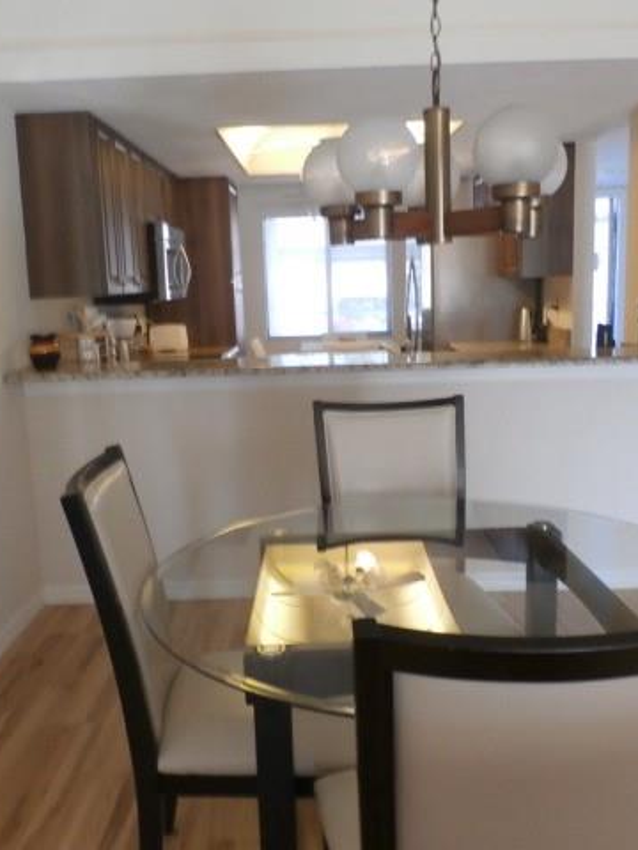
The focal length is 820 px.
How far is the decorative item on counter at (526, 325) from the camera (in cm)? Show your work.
Opposite edges: (525, 305), (525, 344)
Actual size ≈ 18.7 cm
Apparent size = 344 - 305 = 39 px
Distance = focal length · actual size / apparent size = 820 · 18.7 / 39 = 393.2 cm
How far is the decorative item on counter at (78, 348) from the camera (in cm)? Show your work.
Opposite edges: (61, 349), (99, 349)
Actual size ≈ 17.5 cm
Apparent size = 99 - 61 = 38 px
Distance = focal length · actual size / apparent size = 820 · 17.5 / 38 = 377.6 cm
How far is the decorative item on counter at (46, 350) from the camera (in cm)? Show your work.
Opposite edges: (44, 333), (44, 372)
Actual size ≈ 16.8 cm
Apparent size = 372 - 333 = 39 px
Distance = focal length · actual size / apparent size = 820 · 16.8 / 39 = 353.2 cm
